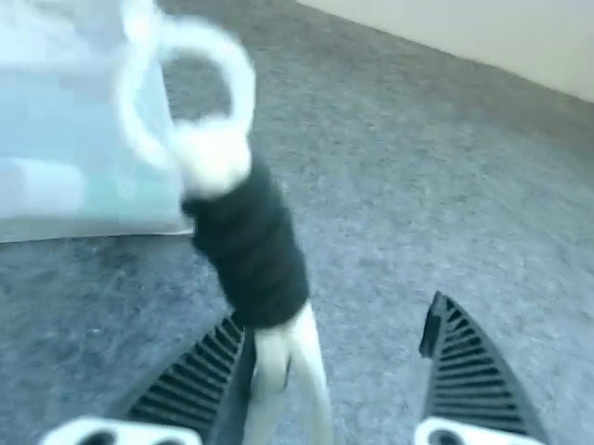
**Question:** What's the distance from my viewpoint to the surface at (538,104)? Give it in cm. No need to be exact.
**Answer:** It's about 44cm away.

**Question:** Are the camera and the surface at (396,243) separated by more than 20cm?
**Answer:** Yes

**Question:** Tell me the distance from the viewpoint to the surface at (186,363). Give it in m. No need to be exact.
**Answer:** 0.10m, roughly.

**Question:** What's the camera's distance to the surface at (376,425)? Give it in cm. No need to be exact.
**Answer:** I'd say 22cm.

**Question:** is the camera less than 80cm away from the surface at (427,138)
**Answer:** Yes

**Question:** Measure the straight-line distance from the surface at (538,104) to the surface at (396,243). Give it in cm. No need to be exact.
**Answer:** Roughly 27cm in a straight line.

